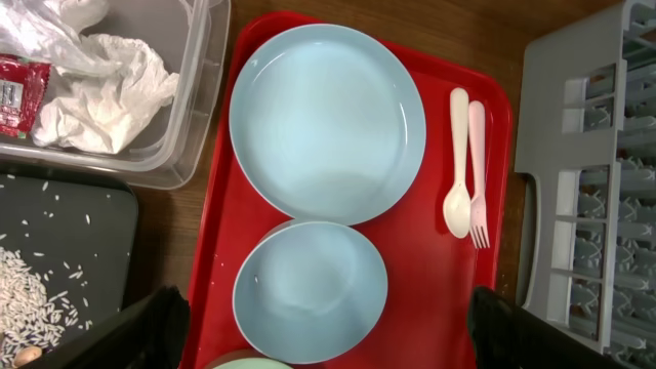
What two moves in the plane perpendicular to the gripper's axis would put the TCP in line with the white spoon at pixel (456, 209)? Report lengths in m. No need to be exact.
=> Right by 0.13 metres, down by 0.10 metres.
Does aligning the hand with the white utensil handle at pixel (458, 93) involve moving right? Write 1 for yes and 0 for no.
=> 1
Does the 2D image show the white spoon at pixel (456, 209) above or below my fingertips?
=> Above.
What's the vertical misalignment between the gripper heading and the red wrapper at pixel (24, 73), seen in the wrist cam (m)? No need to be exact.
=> Up by 0.04 metres.
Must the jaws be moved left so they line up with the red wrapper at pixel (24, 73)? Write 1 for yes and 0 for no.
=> 1
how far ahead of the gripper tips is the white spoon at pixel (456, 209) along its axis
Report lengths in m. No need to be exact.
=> 0.23 metres.
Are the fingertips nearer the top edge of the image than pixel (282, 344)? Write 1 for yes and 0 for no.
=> 1.
